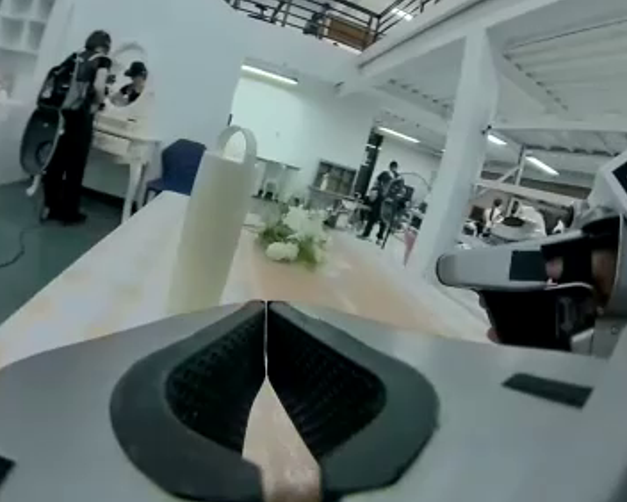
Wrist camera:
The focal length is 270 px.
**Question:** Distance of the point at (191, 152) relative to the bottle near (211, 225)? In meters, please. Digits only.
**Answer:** 2.20

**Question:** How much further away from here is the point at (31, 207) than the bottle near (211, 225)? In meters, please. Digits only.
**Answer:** 1.15

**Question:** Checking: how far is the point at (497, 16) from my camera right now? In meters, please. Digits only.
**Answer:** 1.36

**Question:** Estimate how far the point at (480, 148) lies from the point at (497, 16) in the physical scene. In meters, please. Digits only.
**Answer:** 1.02

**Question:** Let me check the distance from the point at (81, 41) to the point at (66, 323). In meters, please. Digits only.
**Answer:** 2.89

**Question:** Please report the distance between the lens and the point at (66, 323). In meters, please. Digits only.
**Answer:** 0.19

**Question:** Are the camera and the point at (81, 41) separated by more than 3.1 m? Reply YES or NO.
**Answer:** NO

